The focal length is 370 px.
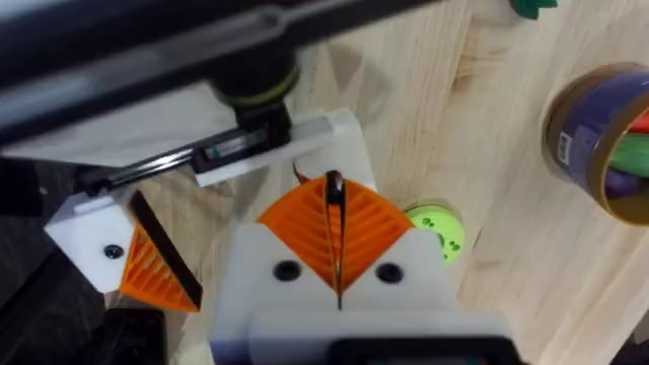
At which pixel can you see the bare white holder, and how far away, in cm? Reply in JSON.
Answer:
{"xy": [305, 143], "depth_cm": 18.8}

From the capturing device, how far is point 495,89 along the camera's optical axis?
14.94 inches

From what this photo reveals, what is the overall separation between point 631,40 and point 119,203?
18.64 inches

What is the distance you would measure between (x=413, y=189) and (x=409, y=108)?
95mm

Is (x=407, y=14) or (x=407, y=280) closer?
(x=407, y=280)

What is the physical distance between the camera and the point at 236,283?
138 millimetres

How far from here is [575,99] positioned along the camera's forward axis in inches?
14.55

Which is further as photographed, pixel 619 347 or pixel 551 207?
pixel 619 347

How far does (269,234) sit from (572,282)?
527mm

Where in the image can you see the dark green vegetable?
(532, 9)

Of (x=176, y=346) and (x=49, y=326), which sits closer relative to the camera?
(x=176, y=346)

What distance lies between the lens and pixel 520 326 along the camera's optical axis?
1.811 feet

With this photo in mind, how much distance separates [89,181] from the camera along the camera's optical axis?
0.172 m

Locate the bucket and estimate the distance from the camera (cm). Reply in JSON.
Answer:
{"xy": [598, 143], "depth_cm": 32.4}

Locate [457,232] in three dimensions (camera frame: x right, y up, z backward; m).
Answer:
(0.150, -0.065, -0.432)

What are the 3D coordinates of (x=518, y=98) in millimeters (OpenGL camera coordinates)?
(198, 82, -387)

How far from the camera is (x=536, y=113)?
39.6 cm

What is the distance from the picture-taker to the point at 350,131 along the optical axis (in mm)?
196

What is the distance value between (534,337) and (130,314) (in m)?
0.573

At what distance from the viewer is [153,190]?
39.4 cm
